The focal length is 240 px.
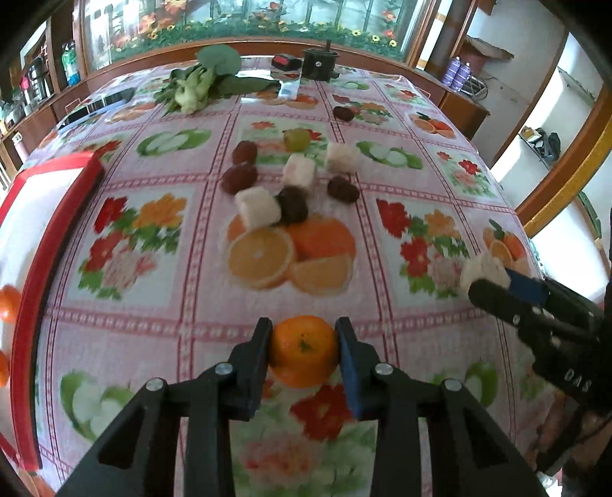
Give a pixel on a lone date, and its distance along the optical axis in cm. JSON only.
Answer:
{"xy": [343, 114], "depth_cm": 24.9}

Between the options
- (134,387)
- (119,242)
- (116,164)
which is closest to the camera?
(134,387)

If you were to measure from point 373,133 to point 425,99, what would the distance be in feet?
0.896

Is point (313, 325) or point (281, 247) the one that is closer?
point (313, 325)

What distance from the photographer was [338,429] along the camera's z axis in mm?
104

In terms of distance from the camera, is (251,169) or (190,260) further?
(251,169)

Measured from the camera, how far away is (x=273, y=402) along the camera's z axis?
0.353 feet

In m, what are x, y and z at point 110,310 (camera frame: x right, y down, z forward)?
(-0.123, 0.030, 0.111)

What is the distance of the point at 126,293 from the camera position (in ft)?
0.390

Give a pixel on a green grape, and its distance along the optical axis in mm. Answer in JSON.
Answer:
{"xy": [297, 138], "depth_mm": 193}

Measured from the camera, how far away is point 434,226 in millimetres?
188

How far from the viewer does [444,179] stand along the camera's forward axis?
0.229 m

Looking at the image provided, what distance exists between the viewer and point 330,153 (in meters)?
0.180

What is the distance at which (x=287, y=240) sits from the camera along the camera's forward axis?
0.514ft

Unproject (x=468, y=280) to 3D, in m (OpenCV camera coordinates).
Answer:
(0.108, 0.011, 0.126)

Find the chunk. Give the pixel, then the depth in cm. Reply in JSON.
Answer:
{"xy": [483, 268], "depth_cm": 11.9}

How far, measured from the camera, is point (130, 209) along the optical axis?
0.148m

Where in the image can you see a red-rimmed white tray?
(57,229)

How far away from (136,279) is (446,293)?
0.728 ft

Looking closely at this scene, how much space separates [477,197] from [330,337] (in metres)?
0.266

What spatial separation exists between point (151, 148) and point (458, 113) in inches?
59.82
